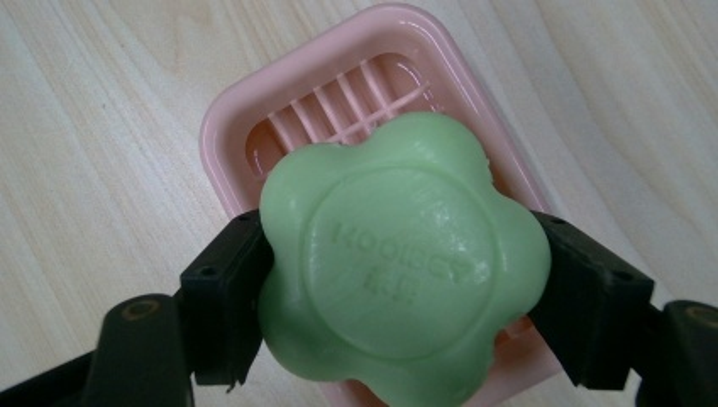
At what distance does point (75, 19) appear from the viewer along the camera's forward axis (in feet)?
0.489

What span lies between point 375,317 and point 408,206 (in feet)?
0.074

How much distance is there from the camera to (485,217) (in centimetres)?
7.1

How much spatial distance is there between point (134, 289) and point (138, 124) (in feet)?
0.218

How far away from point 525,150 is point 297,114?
8.5 centimetres

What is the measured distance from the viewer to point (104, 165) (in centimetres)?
14.8

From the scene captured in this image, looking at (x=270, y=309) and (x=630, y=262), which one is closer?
(x=270, y=309)

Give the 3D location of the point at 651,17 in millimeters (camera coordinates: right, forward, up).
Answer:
(107, 134, 68)

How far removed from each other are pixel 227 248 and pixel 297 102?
6.4 centimetres

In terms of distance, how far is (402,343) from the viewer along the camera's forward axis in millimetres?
71

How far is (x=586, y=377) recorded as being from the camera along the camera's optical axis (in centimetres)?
7.0

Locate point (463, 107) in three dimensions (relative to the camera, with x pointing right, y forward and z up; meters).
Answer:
(0.031, 0.110, 0.029)

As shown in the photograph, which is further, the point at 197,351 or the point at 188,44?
the point at 188,44

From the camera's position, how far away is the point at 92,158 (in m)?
0.149

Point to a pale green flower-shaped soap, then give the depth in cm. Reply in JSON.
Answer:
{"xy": [398, 262], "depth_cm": 7.0}

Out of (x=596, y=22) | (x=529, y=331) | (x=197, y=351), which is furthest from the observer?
(x=596, y=22)

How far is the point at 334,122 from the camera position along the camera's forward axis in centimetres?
12.3

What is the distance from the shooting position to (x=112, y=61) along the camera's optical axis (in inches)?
5.83

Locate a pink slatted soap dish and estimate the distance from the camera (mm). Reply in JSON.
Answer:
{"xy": [288, 128], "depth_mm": 125}
